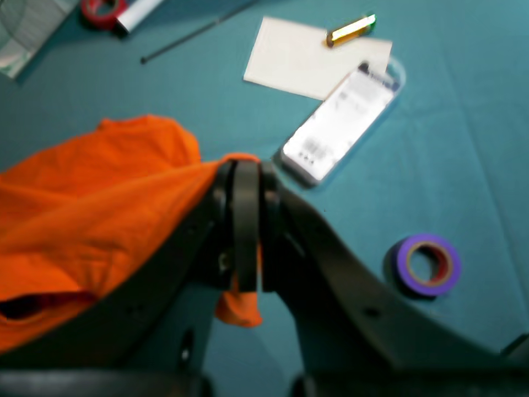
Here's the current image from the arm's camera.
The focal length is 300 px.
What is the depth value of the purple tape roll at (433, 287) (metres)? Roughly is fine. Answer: 0.25m
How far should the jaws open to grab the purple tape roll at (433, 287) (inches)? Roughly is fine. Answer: 2in
